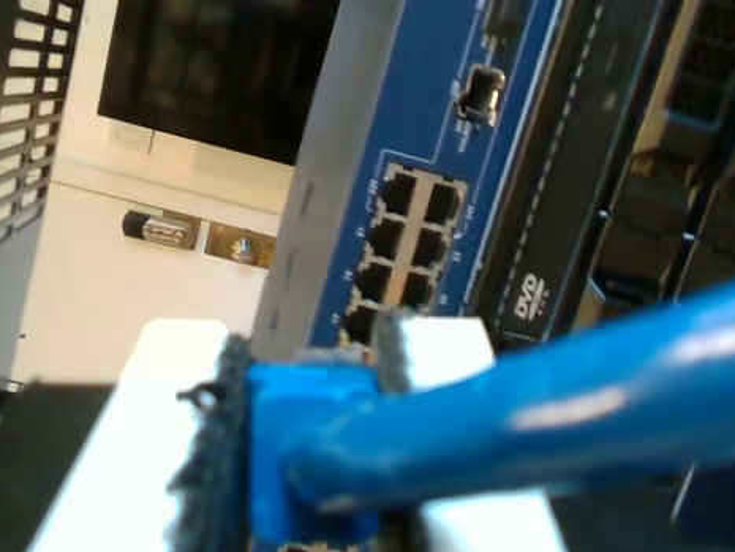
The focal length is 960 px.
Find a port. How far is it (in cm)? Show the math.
Pixel: (479, 102)
Opposite edges: (474, 121), (489, 66)
Apparent span = √((489 - 474)² + (121 - 66)²) = 57 px
Real span ≈ 1.6 cm
Distance = focal length × real span / apparent span = 960 × 1.6 / 57 = 26.9 cm
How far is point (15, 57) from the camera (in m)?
0.48
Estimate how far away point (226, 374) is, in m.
0.09
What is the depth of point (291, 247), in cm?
40.8
